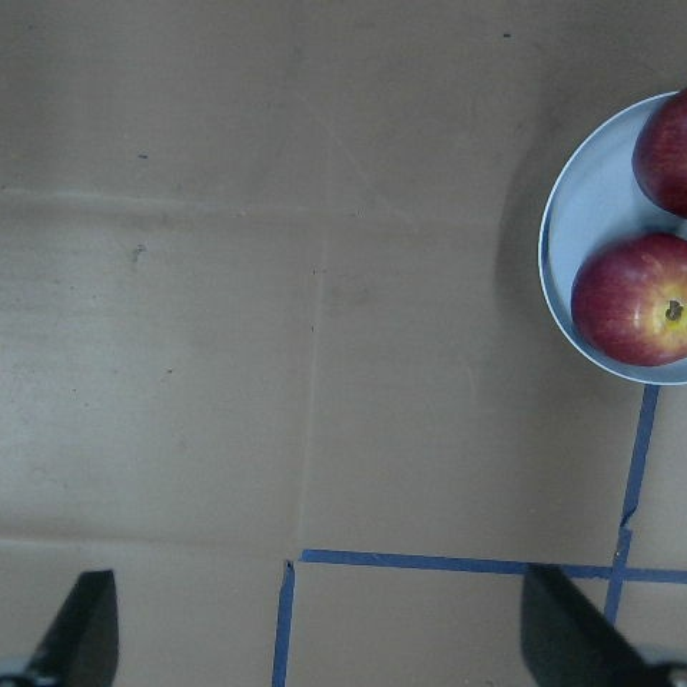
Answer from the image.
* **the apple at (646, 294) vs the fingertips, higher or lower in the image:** higher
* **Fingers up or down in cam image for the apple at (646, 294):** up
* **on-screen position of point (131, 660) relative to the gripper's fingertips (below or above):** below
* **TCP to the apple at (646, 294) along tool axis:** 224 millimetres
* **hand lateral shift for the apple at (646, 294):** right by 200 millimetres
